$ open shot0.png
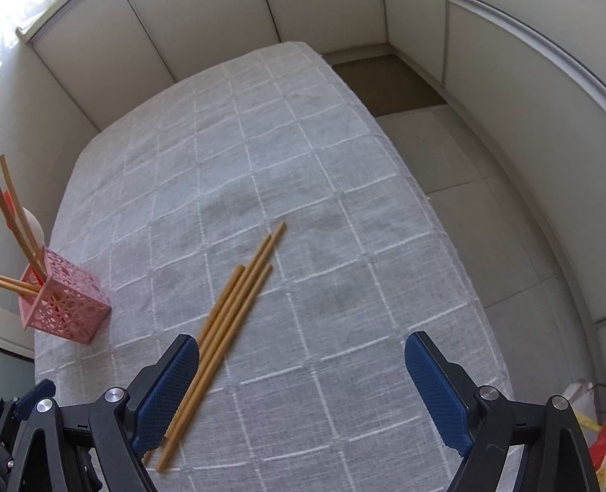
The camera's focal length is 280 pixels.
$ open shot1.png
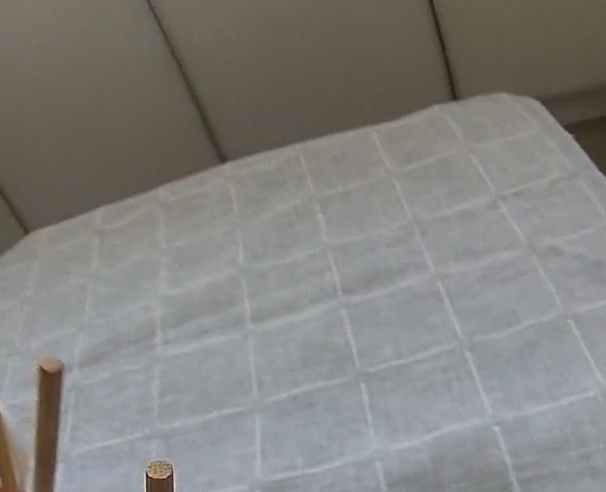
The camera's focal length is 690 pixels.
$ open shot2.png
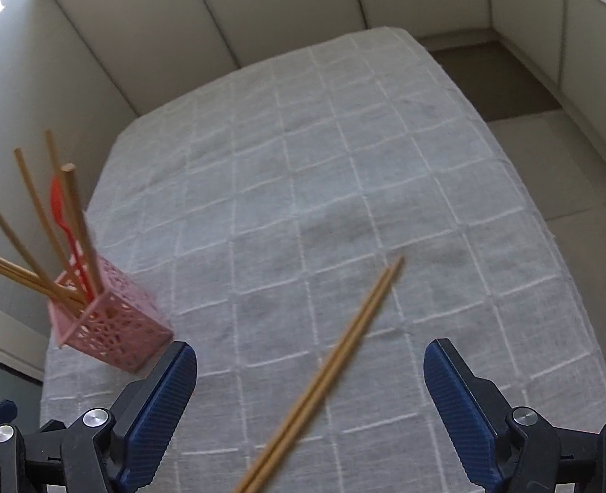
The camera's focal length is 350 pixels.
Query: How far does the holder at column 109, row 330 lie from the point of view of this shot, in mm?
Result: approx. 279 mm
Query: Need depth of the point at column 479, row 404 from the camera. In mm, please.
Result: approx. 62 mm
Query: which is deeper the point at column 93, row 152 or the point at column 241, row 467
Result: the point at column 93, row 152
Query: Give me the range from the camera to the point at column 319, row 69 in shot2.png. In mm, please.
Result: approx. 515 mm
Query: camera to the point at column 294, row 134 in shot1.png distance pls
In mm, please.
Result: approx. 1147 mm
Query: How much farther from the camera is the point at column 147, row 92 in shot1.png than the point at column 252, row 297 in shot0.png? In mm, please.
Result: 826 mm
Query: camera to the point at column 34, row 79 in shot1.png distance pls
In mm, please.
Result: approx. 1030 mm
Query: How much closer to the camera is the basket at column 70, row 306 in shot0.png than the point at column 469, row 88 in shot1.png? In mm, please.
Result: 908 mm
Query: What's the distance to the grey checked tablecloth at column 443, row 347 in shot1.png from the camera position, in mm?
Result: approx. 445 mm
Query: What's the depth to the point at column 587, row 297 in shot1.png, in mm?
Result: approx. 445 mm
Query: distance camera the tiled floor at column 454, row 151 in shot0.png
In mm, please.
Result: approx. 660 mm
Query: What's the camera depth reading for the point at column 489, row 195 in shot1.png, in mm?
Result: approx. 559 mm
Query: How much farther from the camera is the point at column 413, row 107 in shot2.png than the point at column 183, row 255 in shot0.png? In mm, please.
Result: 120 mm
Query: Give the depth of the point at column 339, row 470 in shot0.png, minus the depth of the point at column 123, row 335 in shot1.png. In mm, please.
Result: -372 mm
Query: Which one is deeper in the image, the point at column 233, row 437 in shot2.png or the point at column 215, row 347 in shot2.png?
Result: the point at column 215, row 347 in shot2.png
